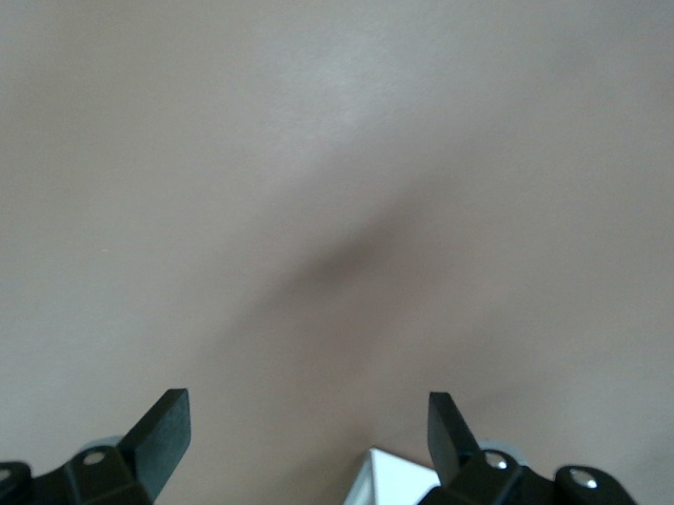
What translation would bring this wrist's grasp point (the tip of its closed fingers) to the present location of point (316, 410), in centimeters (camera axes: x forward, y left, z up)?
(26.1, 1.3, -10.4)

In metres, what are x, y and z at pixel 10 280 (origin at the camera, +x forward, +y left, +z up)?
(0.391, 0.320, -0.025)

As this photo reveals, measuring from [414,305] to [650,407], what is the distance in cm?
27.3

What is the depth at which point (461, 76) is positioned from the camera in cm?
33.5

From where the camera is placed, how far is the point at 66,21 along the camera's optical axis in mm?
329

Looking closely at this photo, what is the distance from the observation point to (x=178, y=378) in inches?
16.43

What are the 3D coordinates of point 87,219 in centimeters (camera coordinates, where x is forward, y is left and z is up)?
(37.4, 23.3, 3.2)

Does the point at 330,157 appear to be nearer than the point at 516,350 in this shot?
Yes

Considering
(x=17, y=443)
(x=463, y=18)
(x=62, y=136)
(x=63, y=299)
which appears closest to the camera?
(x=463, y=18)

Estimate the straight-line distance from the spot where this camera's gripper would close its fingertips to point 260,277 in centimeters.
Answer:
23.4

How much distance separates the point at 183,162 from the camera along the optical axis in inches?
14.10

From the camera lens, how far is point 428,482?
0.429 m

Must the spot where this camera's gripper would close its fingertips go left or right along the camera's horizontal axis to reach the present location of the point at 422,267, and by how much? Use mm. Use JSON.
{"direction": "right", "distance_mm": 88}

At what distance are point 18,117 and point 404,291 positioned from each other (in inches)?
14.79

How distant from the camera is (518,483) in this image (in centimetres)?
9.8

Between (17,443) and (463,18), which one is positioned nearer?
(463,18)

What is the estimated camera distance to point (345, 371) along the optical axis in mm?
412

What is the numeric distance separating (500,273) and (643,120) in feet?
0.570

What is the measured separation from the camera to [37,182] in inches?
14.37

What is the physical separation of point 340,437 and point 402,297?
17.1 centimetres

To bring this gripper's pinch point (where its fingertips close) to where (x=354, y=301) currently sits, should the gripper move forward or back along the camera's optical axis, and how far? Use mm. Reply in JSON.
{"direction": "forward", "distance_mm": 227}

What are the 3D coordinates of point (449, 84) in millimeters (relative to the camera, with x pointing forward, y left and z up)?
(337, -91, 141)

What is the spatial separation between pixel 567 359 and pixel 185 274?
1.258 ft

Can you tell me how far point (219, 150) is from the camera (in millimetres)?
355

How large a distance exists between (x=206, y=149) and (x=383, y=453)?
1.171ft

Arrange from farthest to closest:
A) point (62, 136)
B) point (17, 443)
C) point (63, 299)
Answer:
point (17, 443)
point (63, 299)
point (62, 136)
